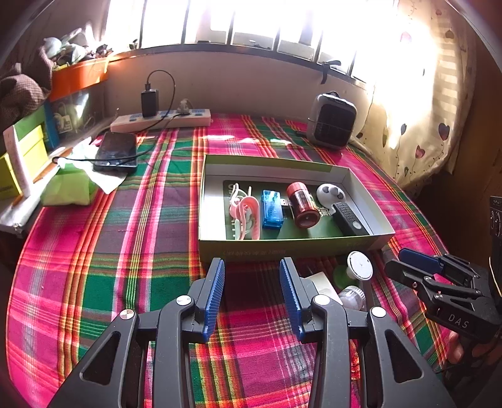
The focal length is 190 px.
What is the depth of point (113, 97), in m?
0.421
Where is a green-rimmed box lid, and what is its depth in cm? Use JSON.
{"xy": [259, 173], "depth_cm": 28.4}
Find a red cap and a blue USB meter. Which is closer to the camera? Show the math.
Red cap: at (297, 186), depth ≈ 24.0 cm
Blue USB meter: at (272, 218), depth ≈ 21.1 cm
Comparison: 21.1 < 24.0
Closer to the camera: blue USB meter
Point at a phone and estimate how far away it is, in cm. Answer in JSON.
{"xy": [117, 145], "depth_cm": 27.8}
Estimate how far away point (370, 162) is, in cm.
46.3
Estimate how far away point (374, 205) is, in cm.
24.4
